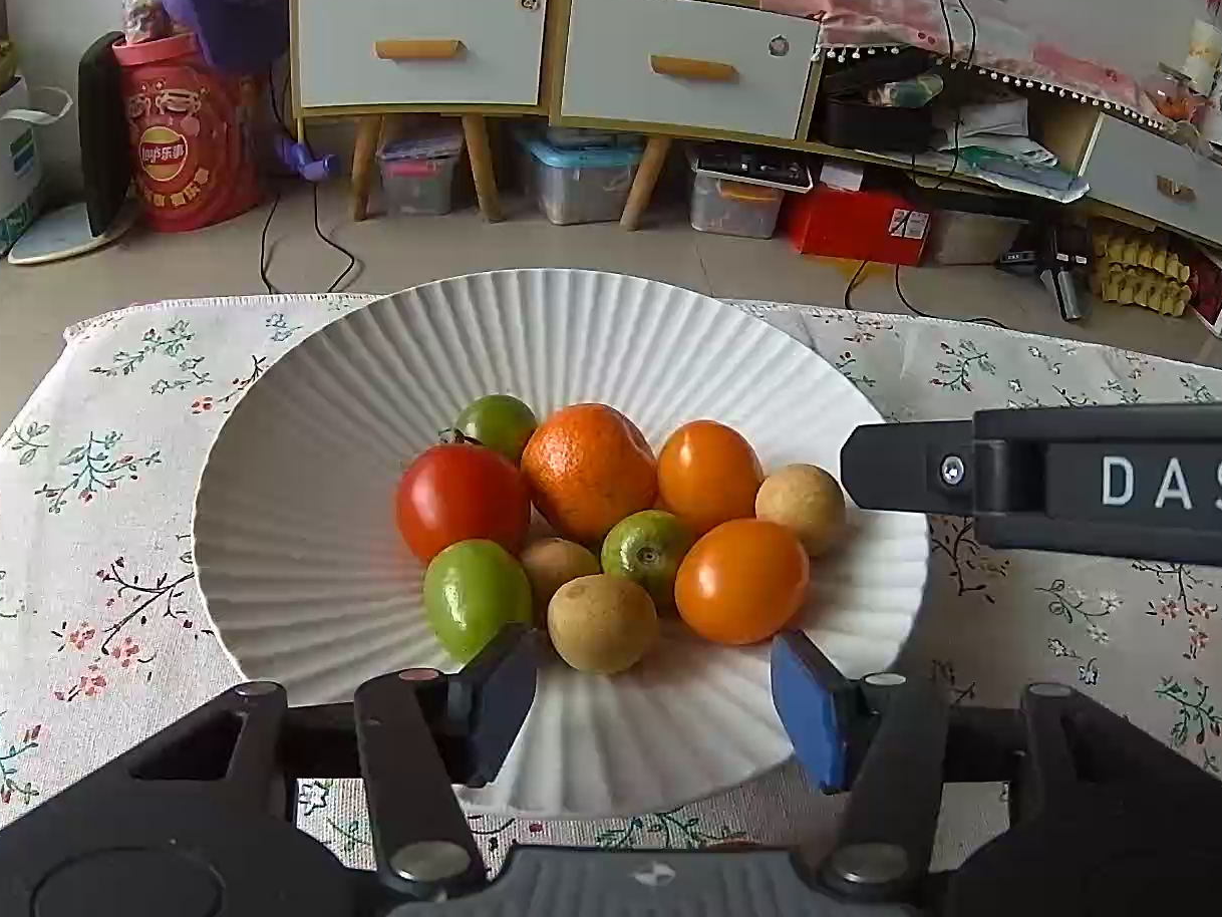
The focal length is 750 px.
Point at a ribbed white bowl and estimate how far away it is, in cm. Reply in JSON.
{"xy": [315, 509], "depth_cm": 20.1}
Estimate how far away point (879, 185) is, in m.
1.14
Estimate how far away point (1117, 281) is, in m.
1.26
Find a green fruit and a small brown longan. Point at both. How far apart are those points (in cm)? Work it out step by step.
Green fruit: at (478, 599), depth: about 17.1 cm
Small brown longan: at (603, 624), depth: about 17.2 cm
Gap in the image plane: about 3.0 cm
Depth gap = 17.2 - 17.1 = 0.1 cm
Straight-line distance = sqrt(gap in the image plane^2 + depth gap^2) = sqrt(3.0^2 + 0.1^2) = 3.0 cm
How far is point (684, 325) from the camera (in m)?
0.27
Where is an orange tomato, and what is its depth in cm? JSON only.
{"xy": [741, 581], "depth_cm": 17.6}
